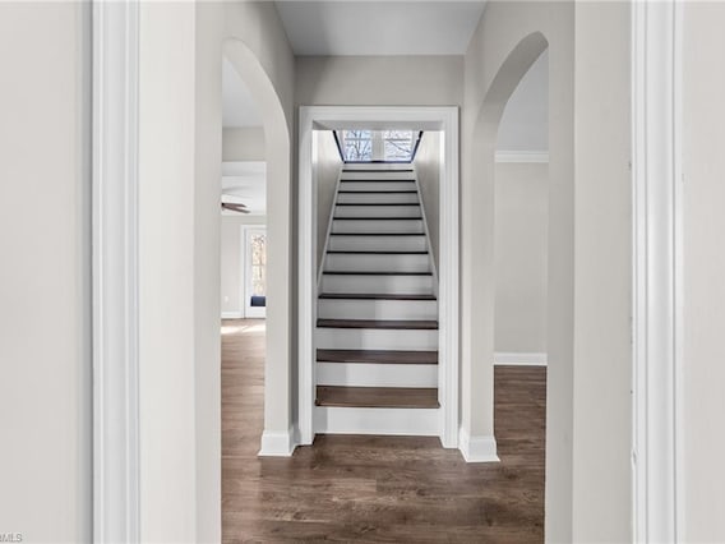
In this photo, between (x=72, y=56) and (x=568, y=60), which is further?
(x=568, y=60)

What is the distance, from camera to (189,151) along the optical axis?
1.10 meters

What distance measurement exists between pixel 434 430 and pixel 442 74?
87.2 inches

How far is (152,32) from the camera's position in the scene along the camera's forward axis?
88 cm

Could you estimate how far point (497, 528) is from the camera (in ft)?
6.23

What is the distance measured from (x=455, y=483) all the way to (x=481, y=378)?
587 millimetres

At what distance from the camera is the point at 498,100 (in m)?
2.29

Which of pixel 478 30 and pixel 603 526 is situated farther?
pixel 478 30

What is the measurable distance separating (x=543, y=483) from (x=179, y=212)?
216 cm

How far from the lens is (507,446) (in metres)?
2.75

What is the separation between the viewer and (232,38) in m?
1.68

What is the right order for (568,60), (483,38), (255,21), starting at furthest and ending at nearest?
(483,38) → (255,21) → (568,60)

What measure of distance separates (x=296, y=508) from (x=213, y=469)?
0.93 metres

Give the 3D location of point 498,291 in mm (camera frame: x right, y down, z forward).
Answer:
(1446, 210, 4856)

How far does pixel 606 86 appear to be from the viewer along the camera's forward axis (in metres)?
0.84

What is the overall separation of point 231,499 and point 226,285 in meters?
8.28

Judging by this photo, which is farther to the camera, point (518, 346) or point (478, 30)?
point (518, 346)

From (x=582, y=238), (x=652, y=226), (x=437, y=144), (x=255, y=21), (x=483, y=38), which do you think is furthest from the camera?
(x=437, y=144)

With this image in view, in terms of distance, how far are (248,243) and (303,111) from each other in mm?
7694

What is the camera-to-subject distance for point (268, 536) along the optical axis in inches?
73.0

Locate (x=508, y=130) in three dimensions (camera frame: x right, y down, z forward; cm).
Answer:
(134, -129, 417)

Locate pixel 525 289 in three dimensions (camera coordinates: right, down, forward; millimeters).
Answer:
(1737, 184, 4867)

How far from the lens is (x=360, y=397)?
2.97m
